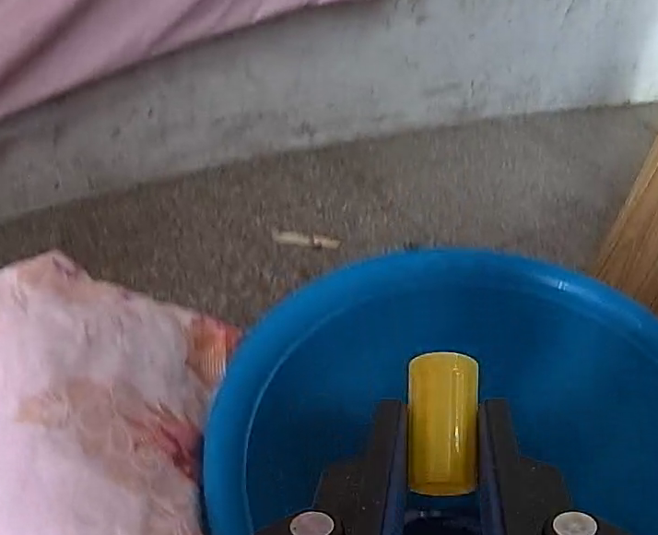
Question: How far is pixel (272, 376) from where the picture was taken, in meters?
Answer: 0.261 m.

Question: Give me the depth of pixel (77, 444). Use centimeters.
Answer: 17.9 cm.

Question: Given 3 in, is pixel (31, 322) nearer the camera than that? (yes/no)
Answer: No.

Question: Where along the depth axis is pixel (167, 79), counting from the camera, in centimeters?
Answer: 100.3 cm.

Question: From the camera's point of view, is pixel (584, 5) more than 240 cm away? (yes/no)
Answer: No.

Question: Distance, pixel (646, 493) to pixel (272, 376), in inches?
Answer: 9.2 in.

